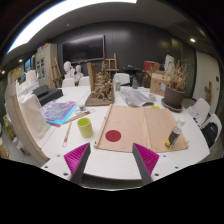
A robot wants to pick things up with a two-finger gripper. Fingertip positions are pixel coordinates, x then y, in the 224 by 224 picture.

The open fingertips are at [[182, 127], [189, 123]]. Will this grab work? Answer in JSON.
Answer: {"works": false, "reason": "finger_hits_object"}

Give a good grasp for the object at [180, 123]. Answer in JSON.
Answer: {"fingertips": [[174, 122], [184, 128]]}

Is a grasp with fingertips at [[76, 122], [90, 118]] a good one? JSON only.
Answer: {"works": false, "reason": "misses"}

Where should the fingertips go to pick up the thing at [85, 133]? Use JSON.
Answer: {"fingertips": [[77, 128], [92, 123]]}

